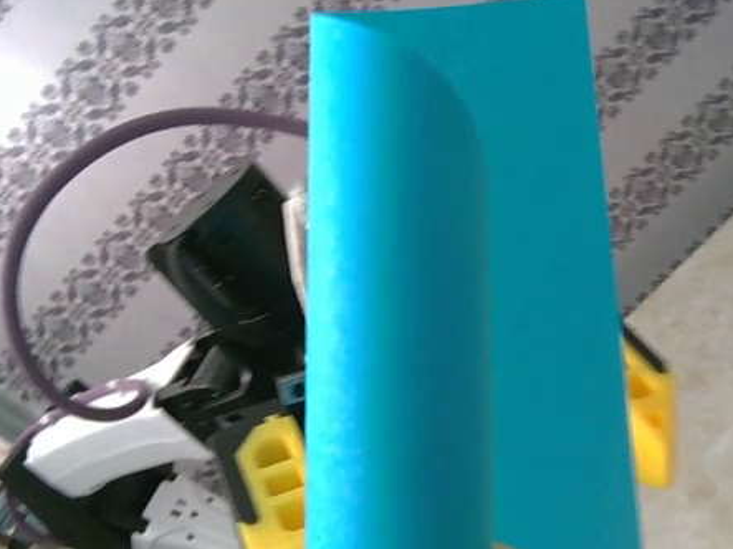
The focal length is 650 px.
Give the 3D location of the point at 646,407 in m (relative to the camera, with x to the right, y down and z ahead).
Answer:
(0.090, 0.043, 0.203)

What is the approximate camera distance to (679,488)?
21.20 inches

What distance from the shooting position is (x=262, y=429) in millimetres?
204

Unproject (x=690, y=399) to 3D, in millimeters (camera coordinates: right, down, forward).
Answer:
(310, 119, 600)

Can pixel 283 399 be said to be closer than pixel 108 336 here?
Yes

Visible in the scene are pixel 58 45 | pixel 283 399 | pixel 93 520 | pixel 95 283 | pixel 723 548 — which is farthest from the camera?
pixel 95 283

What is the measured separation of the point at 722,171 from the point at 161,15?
0.67 meters

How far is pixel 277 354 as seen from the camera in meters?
0.31

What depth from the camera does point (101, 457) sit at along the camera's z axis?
471mm

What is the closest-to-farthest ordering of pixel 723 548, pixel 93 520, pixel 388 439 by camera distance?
pixel 388 439, pixel 723 548, pixel 93 520

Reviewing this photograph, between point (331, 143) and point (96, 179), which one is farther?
point (96, 179)

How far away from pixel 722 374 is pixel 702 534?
6.58 inches

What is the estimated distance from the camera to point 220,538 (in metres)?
0.52

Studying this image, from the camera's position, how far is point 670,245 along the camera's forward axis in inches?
31.71

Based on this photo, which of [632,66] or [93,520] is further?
[632,66]

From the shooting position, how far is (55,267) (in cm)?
74.0

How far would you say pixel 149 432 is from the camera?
16.92 inches

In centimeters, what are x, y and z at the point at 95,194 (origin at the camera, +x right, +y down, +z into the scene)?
(-29.3, -8.6, 72.3)

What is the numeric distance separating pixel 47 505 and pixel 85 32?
0.47m

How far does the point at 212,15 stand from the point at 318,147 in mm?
701

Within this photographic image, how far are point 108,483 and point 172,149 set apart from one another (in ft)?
1.20

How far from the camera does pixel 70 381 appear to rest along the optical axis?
0.77 meters
